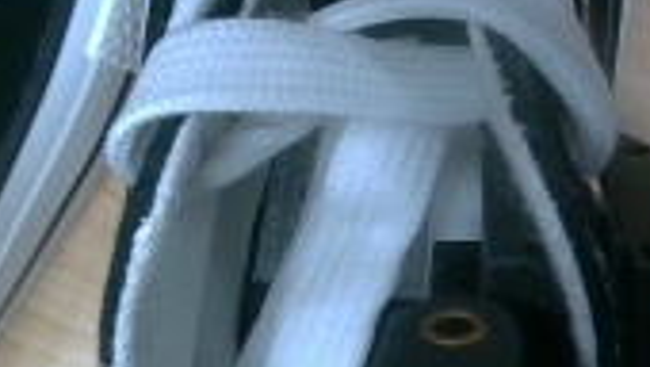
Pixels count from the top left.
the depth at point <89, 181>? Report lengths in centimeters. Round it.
20 cm
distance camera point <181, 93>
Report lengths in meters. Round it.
0.09 m
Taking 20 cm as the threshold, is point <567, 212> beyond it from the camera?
no
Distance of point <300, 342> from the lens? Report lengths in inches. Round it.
4 in
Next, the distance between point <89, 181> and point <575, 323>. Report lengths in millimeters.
141 mm
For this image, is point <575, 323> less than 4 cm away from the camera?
no
